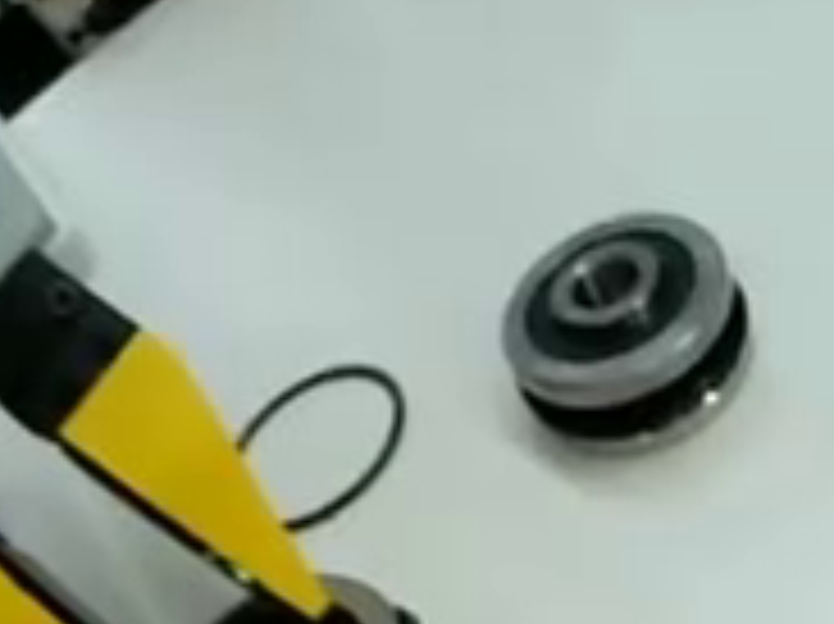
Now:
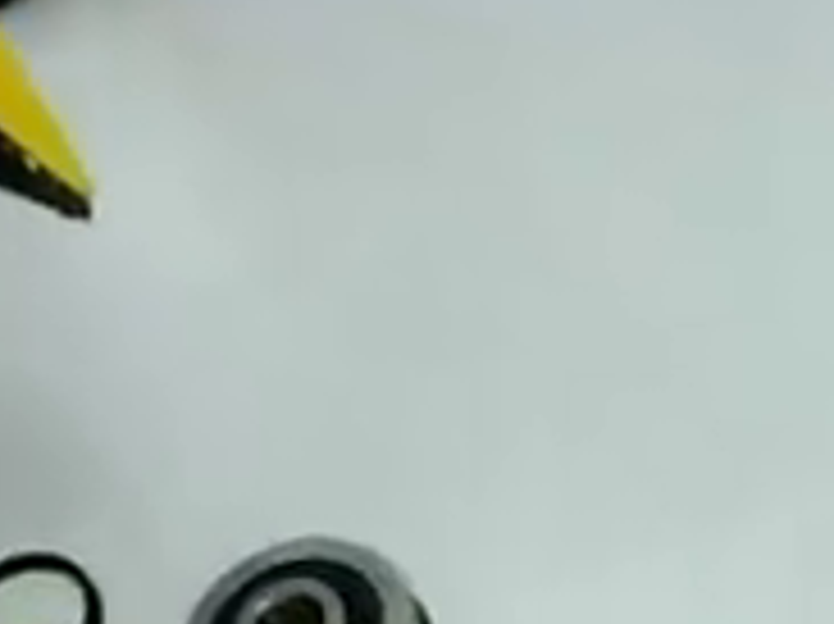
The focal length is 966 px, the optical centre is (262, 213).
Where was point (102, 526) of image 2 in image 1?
[375, 330]
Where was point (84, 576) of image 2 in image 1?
[375, 371]
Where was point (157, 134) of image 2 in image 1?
[310, 57]
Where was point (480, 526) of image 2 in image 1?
[735, 207]
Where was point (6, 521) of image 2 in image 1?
[274, 362]
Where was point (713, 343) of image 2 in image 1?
out of view
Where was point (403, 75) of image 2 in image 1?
out of view
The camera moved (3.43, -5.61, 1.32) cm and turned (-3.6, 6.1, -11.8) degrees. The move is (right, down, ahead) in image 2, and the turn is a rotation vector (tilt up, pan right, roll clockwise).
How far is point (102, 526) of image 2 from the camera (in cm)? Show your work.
Same point in image 1: (375, 330)
Lens distortion: too large to triangulate
Estimated depth ~ 21.1 cm
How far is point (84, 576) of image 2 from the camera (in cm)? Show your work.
Same point in image 1: (375, 371)
Lens distortion: too large to triangulate
Estimated depth ~ 19.9 cm
